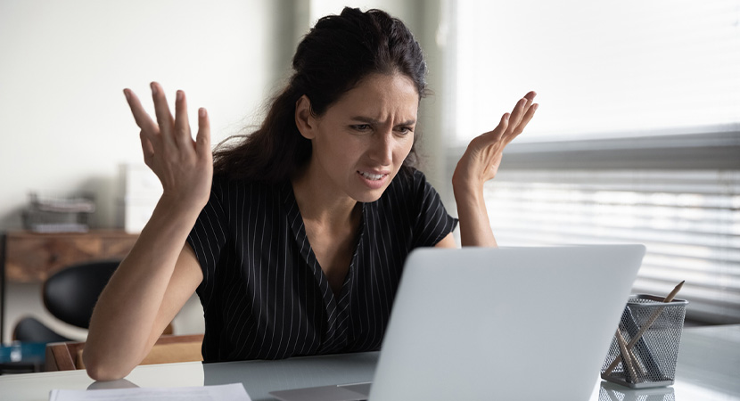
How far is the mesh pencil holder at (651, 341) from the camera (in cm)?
99.5
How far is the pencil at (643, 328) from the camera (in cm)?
98.5
